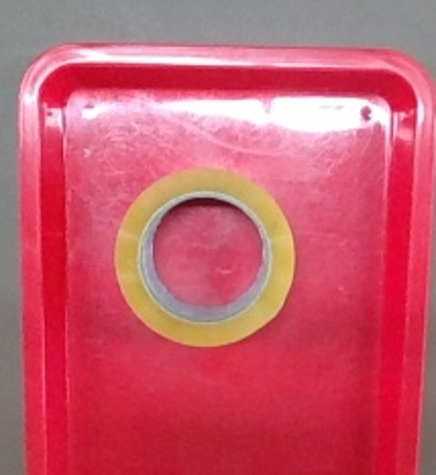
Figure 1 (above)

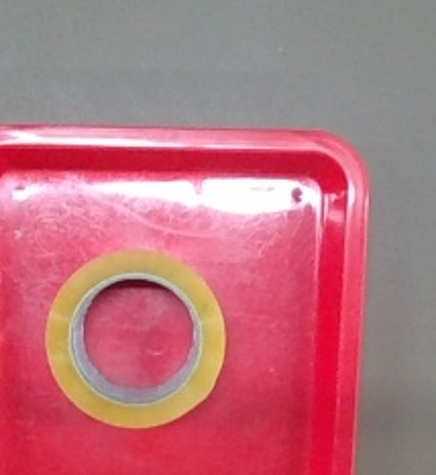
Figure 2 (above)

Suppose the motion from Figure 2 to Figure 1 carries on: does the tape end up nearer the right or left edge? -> right
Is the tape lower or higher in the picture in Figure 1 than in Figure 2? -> higher
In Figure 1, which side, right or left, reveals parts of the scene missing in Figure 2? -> left
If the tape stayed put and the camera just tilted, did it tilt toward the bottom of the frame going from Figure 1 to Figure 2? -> no
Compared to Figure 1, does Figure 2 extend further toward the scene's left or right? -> right
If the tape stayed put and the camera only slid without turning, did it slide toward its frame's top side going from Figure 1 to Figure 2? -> yes
